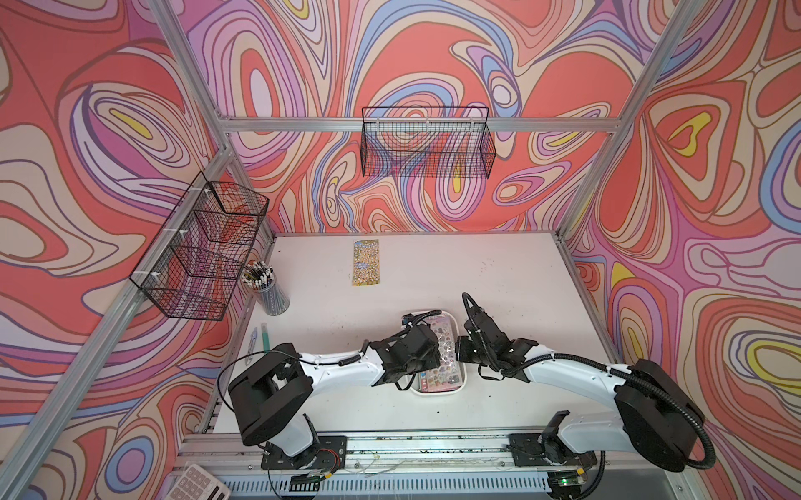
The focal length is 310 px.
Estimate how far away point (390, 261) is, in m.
1.134
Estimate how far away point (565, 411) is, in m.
0.678
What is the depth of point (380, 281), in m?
1.083
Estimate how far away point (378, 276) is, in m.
1.090
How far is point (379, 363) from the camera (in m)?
0.590
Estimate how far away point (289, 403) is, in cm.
43.1
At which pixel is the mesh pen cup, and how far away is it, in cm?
(275, 302), 95.7 cm
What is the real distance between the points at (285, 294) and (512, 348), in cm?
77.8
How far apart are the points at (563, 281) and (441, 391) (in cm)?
61.8
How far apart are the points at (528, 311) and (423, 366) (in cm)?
45.5
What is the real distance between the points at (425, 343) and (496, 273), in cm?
55.0
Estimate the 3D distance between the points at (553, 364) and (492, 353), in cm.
13.5
